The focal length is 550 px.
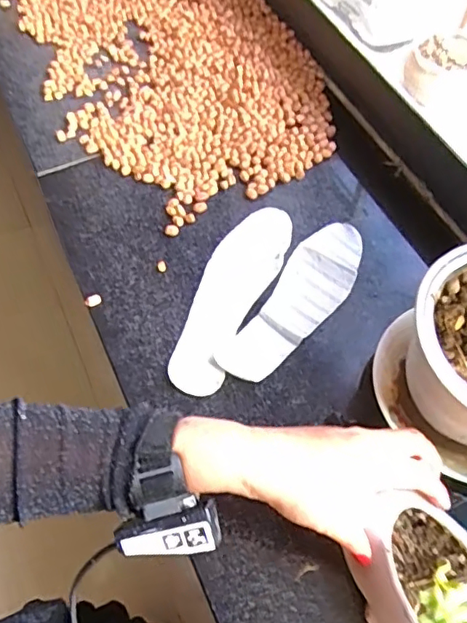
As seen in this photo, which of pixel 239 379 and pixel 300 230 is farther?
pixel 300 230

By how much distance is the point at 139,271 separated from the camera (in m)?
0.57

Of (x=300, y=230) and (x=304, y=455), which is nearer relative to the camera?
(x=304, y=455)

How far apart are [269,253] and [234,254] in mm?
37

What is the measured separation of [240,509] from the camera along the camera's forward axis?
0.46 m

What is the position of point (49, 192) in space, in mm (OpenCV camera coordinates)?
(-208, -134, 611)

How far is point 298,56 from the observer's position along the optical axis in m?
0.72

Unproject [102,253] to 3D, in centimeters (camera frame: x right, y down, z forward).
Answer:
(-13.9, -6.1, 57.5)

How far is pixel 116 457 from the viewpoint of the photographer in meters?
0.35

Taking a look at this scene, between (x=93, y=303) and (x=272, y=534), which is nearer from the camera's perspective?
(x=272, y=534)

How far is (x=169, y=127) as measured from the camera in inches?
25.76

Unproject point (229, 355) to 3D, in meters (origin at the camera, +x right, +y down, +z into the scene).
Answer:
(-0.004, 0.042, 0.518)

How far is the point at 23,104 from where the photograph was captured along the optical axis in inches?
26.71

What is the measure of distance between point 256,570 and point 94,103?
21.82 inches

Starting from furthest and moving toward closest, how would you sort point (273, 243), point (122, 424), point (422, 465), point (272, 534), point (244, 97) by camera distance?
point (244, 97) → point (273, 243) → point (272, 534) → point (422, 465) → point (122, 424)

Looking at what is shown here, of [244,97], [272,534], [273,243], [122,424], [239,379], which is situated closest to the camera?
[122,424]

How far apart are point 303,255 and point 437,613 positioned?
34.4 cm

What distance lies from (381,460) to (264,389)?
0.14m

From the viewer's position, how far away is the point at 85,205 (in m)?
0.60

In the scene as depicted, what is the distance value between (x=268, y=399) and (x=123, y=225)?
9.78 inches

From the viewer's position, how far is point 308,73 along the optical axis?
70.8 cm

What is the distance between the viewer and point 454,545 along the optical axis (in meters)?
0.40

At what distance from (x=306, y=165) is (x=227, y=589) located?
0.45 m
